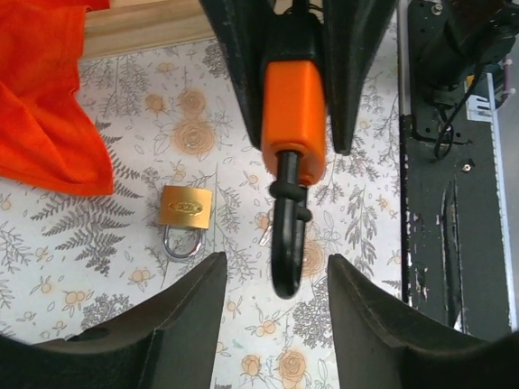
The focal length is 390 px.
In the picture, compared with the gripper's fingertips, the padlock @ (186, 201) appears higher.
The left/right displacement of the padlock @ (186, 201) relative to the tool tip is 92mm left.
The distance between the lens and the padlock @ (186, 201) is 377mm.
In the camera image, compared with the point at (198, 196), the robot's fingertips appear lower.
